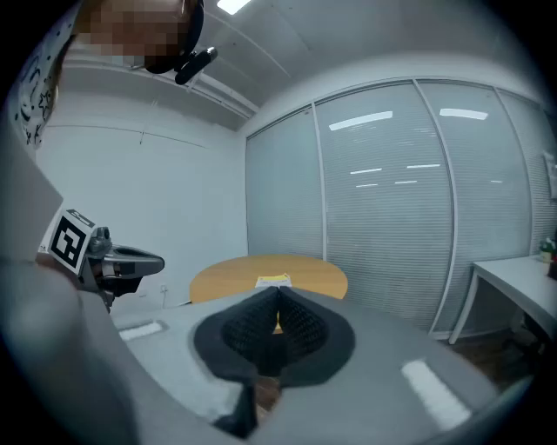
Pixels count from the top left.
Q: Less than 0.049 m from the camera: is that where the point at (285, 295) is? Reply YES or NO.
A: NO
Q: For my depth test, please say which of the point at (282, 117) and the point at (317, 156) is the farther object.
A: point at (282, 117)
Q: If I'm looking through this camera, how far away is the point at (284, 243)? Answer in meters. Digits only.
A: 1.48
